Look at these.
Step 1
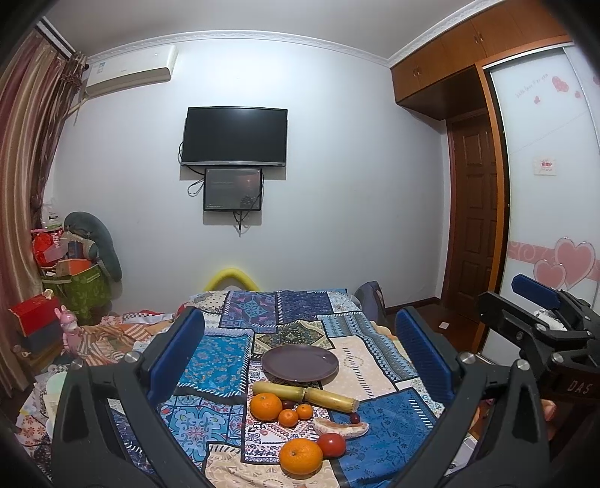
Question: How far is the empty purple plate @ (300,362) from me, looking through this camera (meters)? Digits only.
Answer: 0.55

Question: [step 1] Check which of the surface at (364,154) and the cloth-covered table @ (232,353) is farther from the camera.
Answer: surface at (364,154)

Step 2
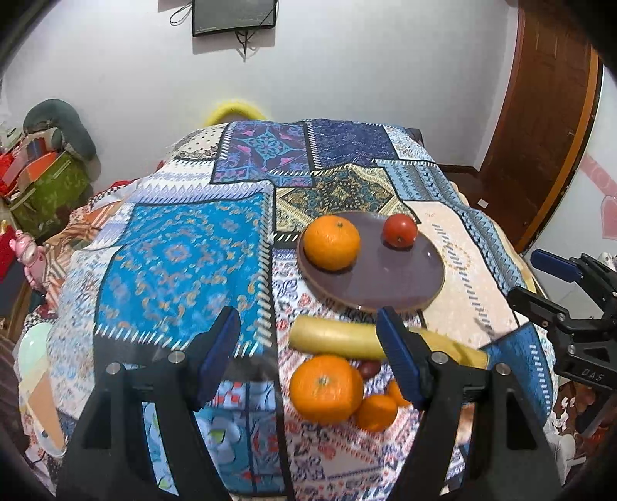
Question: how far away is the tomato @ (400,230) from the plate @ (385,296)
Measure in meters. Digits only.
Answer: 0.10

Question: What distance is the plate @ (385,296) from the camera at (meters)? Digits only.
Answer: 0.25

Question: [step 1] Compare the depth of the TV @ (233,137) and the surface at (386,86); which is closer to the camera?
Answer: TV @ (233,137)

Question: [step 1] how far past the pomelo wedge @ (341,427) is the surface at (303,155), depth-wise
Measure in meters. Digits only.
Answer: 1.31

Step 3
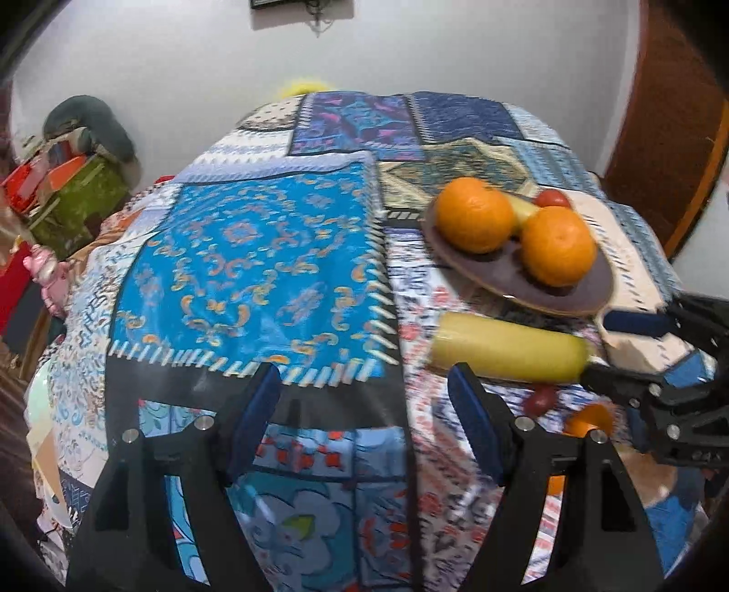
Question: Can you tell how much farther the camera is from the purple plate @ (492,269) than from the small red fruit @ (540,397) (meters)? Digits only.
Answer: 0.07

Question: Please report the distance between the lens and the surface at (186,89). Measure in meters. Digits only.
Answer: 0.77

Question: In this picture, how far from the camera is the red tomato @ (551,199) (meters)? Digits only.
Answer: 0.22

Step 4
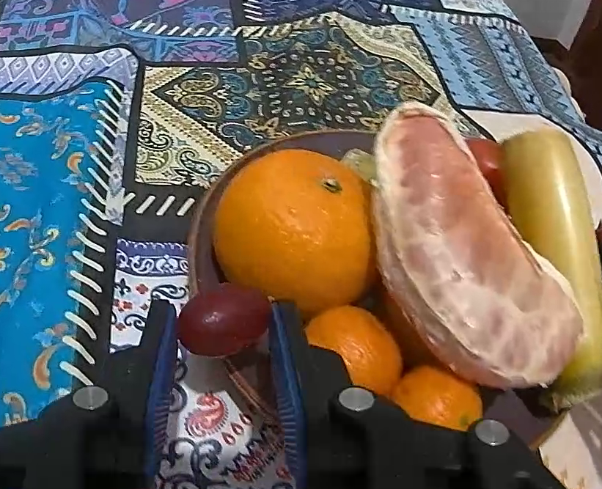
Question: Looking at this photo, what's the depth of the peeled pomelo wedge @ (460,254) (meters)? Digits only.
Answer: 0.13

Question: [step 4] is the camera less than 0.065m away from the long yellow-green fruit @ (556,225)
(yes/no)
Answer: no

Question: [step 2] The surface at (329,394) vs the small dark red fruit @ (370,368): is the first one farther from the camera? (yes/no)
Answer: no

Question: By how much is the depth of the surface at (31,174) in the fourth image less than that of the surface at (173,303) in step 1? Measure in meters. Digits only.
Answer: 1.29

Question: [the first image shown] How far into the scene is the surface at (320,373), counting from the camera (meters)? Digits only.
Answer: 0.49

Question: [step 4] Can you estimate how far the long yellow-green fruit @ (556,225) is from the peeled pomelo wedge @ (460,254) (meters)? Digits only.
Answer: 0.06

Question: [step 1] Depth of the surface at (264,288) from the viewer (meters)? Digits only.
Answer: 1.67

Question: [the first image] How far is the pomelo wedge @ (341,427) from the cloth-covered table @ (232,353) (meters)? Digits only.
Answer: 0.36

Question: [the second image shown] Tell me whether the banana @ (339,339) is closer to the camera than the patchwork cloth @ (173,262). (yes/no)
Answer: yes

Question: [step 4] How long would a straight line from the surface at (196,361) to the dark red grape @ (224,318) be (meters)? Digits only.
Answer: 0.05

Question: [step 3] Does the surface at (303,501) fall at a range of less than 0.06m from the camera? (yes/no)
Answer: no

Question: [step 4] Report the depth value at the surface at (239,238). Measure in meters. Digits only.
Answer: 0.15

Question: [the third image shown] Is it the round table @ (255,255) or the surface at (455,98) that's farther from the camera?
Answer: surface at (455,98)

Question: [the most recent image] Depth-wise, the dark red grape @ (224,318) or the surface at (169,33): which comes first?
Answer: dark red grape @ (224,318)

